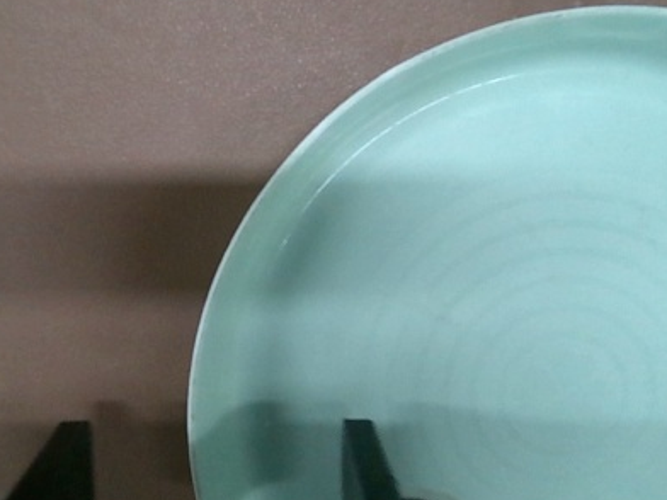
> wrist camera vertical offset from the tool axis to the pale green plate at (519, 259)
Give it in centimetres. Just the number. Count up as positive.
4.9
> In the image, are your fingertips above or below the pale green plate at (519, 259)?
below
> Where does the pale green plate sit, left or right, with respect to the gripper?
right
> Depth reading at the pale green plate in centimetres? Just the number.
15.8
